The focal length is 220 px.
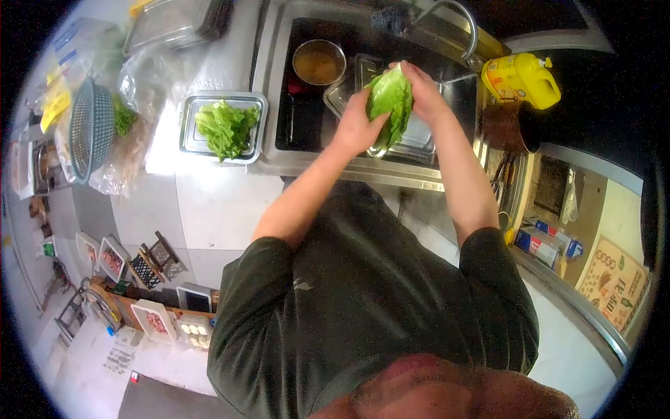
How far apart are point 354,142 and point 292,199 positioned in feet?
0.480

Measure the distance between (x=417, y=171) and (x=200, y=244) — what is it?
1.480m

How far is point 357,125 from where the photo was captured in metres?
0.352

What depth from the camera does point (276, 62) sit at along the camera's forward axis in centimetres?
44.7

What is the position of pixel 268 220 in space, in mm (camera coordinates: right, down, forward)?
(-98, 5, 352)

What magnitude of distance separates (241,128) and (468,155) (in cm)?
51.0

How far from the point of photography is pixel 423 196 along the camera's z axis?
1.243 metres

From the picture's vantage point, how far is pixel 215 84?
439mm

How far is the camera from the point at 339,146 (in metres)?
0.364

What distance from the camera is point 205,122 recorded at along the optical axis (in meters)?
0.456

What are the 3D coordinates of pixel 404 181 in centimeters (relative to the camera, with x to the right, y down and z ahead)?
(22.7, -10.8, 60.5)

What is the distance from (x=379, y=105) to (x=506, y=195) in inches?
28.78

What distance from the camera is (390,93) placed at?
1.094 ft

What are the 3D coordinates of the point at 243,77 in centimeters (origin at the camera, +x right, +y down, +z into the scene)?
(-22.4, -37.1, 45.2)

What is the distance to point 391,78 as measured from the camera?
0.326 metres

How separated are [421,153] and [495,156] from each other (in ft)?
1.026

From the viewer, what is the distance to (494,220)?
30.2cm
